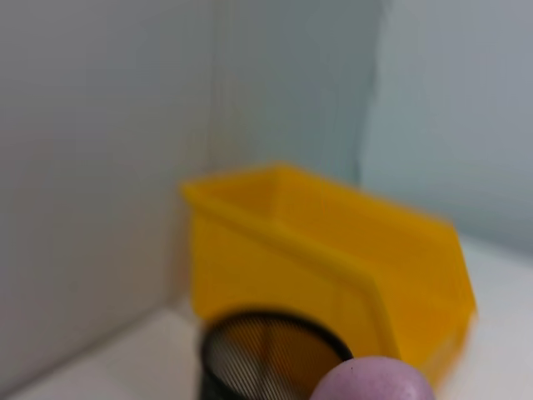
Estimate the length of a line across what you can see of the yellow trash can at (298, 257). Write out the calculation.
Real size ~ 24.3 cm
Endpoints: (191, 226), (474, 308)
Apparent size = sqrt((474 - 191)**2 + (308 - 226)**2) = 295 px
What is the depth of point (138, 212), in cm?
41.6
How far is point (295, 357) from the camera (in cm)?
29.1
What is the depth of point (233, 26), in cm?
45.6
